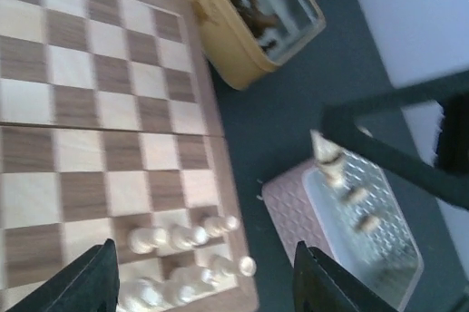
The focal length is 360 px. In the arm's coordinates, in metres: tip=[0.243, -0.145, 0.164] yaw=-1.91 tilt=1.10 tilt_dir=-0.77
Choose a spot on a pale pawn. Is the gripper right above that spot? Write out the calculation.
Pale pawn: at (145, 239)
Where the gripper would land: (49, 295)
Offset right in the picture: about 0.045 m
Offset up in the picture: about 0.034 m
Picture right, in the arm's axes = (cos(yaw), sin(yaw)) = (cos(-1.91), sin(-1.91)) = (-0.333, -0.943)
Picture up, in the arm's axes = (-sin(yaw), cos(yaw)) = (0.943, -0.333)
Move = offset right * picture right + offset up * picture up = 0.045 * (-0.333, -0.943) + 0.034 * (0.943, -0.333) = (0.017, -0.054) m
Goal = tip + move = (0.243, -0.145) + (0.017, -0.054) = (0.260, -0.199) m
Length of the move = sqrt(0.017^2 + (-0.054)^2) = 0.057 m
Lined up (within 0.02 m)? 0.057 >= 0.02, so no
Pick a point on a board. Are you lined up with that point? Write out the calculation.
Board: at (67, 125)
Where the gripper would land: (49, 295)
Offset right in the picture: about -0.011 m (measured in the arm's xy plane; from this camera angle, the point appears right of the landing spot)
Offset up in the picture: about 0.099 m
Picture right, in the arm's axes = (cos(yaw), sin(yaw)) = (cos(-1.91), sin(-1.91)) = (-0.333, -0.943)
Picture up, in the arm's axes = (-sin(yaw), cos(yaw)) = (0.943, -0.333)
Move = offset right * picture right + offset up * picture up = -0.011 * (-0.333, -0.943) + 0.099 * (0.943, -0.333) = (0.097, -0.023) m
Goal = tip + move = (0.243, -0.145) + (0.097, -0.023) = (0.340, -0.168) m
Length of the move = sqrt(0.097^2 + (-0.023)^2) = 0.100 m
Lined up (within 0.02 m)? 0.100 >= 0.02, so no
